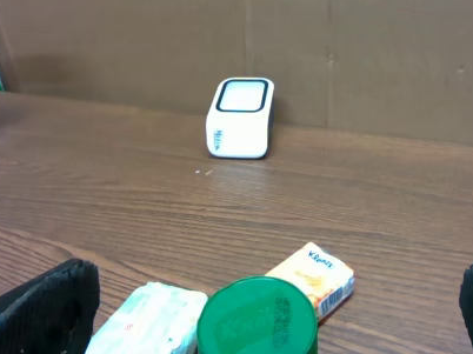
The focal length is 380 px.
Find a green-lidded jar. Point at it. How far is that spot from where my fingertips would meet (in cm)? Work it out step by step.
Where the fingertips would meet: at (279, 280), depth ≈ 9.5 cm
Green-lidded jar: at (258, 320), depth ≈ 20.6 cm
Ahead = object depth - fingertip depth = 20.6 - 9.5 = 11.1 cm
Right of the fingertips ≈ -1.2 cm
Down from the fingertips ≈ 6.3 cm
Straight-line distance = sqrt(ahead^2 + right^2 + down^2) = sqrt(11.1^2 + (-1.2)^2 + 6.3^2) = 12.8 cm
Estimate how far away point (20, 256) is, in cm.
37.7
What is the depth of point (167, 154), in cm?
57.6
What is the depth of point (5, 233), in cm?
41.2
